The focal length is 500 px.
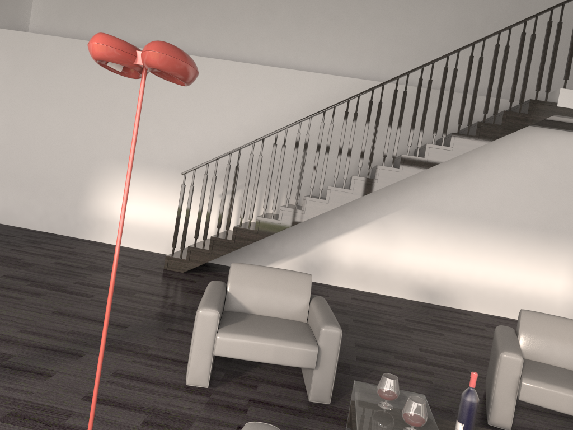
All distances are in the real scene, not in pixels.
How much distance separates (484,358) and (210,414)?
312 centimetres

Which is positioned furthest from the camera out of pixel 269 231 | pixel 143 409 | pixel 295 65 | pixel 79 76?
pixel 295 65

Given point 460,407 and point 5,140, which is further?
point 5,140

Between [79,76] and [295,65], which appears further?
[295,65]

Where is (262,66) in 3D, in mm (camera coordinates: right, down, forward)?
(-348, -1887, 7263)

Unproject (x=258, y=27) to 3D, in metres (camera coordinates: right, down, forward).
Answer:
(-0.46, -2.81, 8.27)

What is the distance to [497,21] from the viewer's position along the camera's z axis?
25.7ft

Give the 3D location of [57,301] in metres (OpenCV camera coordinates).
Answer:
(-2.05, 0.95, 4.45)

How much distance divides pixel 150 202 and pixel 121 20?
3371 millimetres

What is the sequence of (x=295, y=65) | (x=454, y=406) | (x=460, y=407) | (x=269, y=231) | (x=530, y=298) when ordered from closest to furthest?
1. (x=460, y=407)
2. (x=454, y=406)
3. (x=269, y=231)
4. (x=530, y=298)
5. (x=295, y=65)

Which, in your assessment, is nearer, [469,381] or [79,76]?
[469,381]

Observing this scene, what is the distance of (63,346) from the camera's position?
3.49 meters

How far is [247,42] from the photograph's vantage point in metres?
8.29

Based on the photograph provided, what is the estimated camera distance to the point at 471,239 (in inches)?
275

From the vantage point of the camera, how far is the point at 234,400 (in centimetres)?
310

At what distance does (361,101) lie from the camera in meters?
7.11

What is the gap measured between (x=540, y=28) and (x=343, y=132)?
4.09 meters

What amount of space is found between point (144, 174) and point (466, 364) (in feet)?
16.9

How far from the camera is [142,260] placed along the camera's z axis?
6765 mm

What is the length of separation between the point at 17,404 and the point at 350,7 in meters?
7.31

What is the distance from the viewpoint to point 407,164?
6092 mm

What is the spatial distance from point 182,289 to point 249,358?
2.67 meters

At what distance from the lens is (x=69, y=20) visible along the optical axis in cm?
863
